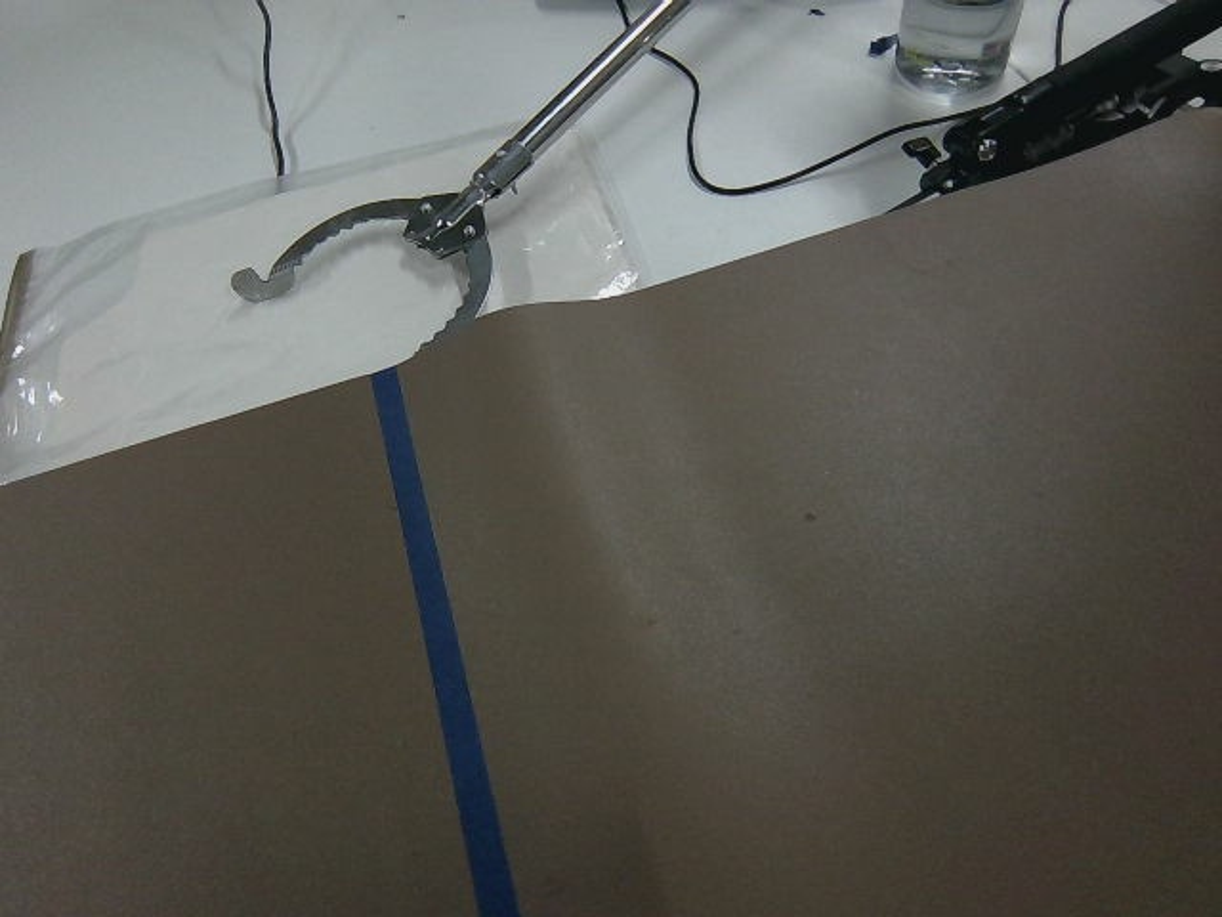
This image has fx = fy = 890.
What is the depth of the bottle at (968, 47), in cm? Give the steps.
Physical size ≈ 6.5 cm
Opposite edges: (898, 47), (1009, 47)
Apparent size = 1009 − 898 = 111 px
Depth = focal length × physical size ÷ apparent size = 890 × 6.5 ÷ 111 = 52.1 cm
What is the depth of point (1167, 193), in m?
0.34
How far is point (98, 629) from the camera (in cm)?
29.1
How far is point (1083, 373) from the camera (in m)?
0.30
